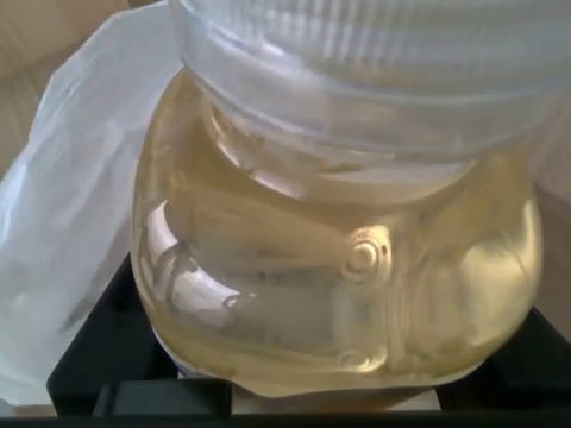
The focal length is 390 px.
Between the point at x=32, y=17 and the point at x=159, y=75, what's closest to the camera? Tell me briefly.
Going with the point at x=159, y=75.

Between the point at x=77, y=291 and the point at x=2, y=24, what's closest to the camera? Tell me briefly.
Going with the point at x=77, y=291.

Between the point at x=5, y=124 and the point at x=107, y=136, what's closest to the camera? Tell me briefly.
Going with the point at x=107, y=136.

